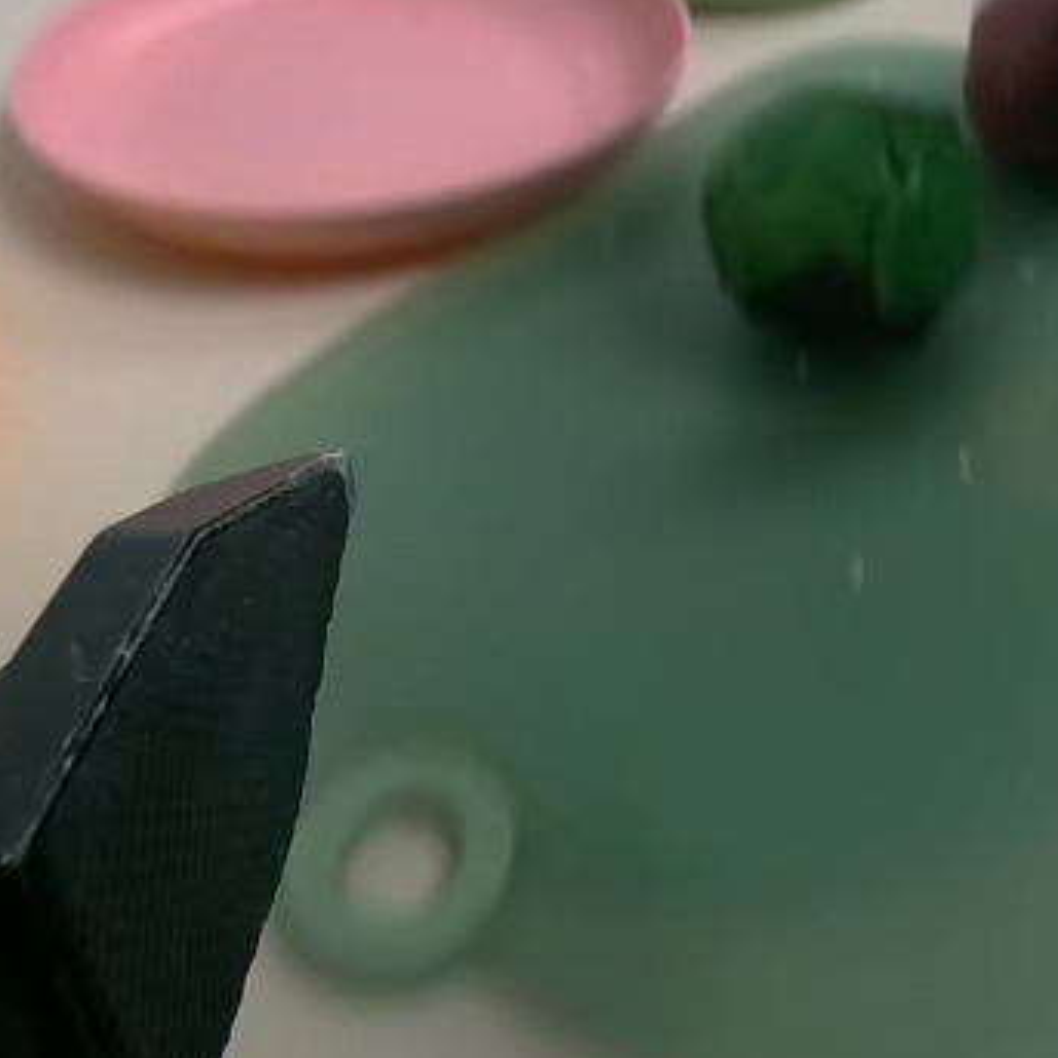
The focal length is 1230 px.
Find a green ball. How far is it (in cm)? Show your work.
Location: (843, 208)
Edge pixels: (704, 220), (979, 220)
Apparent size = 979 - 704 = 275 px
Actual size ≈ 5.8 cm
Distance from the camera = focal length × actual size / apparent size = 1230 × 5.8 / 275 = 25.9 cm
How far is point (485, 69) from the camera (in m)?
0.387
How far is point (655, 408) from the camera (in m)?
0.267
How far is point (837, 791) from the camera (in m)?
0.199
